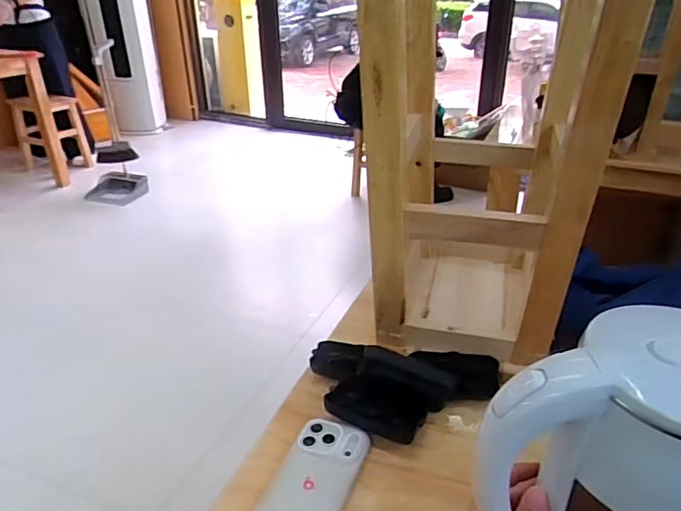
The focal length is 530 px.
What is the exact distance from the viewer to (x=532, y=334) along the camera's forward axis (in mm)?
614

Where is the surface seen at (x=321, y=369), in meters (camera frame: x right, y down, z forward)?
(-0.022, 0.140, 0.649)

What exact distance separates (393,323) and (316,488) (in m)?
0.224

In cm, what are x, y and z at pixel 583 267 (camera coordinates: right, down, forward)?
(35.3, 1.8, 74.3)

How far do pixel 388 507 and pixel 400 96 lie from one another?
396 millimetres

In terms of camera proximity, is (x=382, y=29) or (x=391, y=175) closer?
(x=382, y=29)

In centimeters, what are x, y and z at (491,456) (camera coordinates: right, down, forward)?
(9.9, 13.2, 34.0)

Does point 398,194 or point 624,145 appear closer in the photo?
point 398,194

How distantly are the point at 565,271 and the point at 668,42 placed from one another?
3.762 feet

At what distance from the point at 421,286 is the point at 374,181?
0.275 metres

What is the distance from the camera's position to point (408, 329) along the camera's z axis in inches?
26.57

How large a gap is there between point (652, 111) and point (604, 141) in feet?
3.463

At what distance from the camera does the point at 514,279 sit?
32.12 inches

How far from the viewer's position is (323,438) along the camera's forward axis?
21.96 inches

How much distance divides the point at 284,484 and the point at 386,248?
0.888 feet

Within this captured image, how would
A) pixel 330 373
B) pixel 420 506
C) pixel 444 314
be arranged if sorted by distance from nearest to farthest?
pixel 420 506 < pixel 330 373 < pixel 444 314

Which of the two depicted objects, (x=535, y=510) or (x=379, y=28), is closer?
(x=535, y=510)

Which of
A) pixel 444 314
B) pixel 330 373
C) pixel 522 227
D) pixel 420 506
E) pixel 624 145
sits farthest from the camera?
pixel 624 145

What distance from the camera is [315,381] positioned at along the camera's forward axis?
649mm

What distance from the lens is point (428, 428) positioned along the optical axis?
1.928ft

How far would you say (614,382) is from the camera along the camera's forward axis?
29.7 centimetres

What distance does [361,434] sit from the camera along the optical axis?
1.838ft

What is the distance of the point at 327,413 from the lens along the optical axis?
595 mm
